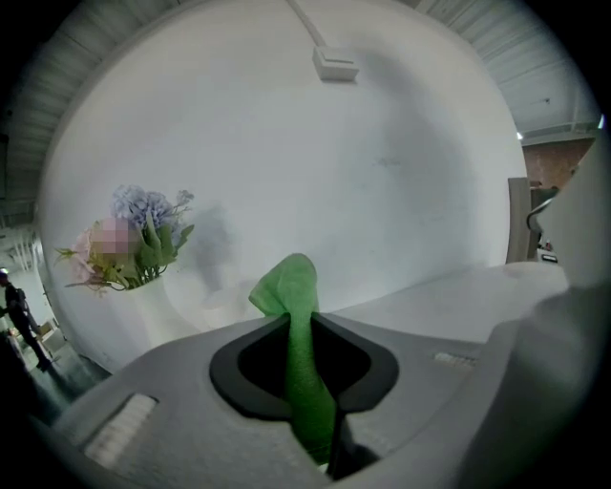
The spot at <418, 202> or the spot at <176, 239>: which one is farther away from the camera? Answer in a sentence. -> The more distant is the spot at <418, 202>.
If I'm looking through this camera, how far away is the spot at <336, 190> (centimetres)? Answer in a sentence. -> It's about 27.1cm away.
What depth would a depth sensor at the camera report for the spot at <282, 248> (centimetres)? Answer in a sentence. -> It's about 28.3cm away.
